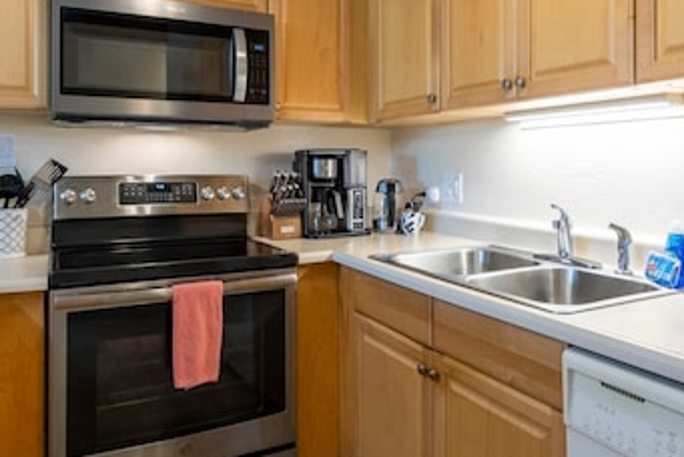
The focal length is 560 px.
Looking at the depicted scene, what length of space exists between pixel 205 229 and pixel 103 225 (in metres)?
0.39

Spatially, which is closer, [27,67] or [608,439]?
[608,439]

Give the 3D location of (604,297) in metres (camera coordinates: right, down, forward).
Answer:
(0.73, 0.19, 1.57)

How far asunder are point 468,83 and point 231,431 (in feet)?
4.58

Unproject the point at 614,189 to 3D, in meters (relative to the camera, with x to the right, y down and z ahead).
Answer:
(0.85, -0.13, 1.73)

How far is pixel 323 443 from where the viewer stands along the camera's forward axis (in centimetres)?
214

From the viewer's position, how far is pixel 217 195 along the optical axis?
2.31 meters

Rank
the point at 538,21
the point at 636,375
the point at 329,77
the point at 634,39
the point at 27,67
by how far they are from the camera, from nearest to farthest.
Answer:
1. the point at 636,375
2. the point at 634,39
3. the point at 538,21
4. the point at 27,67
5. the point at 329,77

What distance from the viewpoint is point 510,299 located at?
1.32 metres

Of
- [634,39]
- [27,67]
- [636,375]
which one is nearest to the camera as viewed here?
[636,375]

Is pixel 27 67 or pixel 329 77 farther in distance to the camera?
pixel 329 77

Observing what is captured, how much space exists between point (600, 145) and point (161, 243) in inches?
64.8

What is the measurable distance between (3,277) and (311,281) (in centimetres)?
96

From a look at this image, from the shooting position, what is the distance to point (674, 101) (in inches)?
59.1

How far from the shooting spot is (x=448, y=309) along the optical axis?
4.97ft

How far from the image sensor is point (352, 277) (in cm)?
201

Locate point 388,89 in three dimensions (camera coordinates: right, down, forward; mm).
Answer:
(193, -589, 2285)

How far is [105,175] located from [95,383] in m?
0.84

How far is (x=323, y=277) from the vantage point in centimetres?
207

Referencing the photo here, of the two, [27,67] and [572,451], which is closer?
[572,451]

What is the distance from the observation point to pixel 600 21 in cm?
136

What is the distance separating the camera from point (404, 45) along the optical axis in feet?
7.10

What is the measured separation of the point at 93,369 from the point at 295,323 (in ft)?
2.13
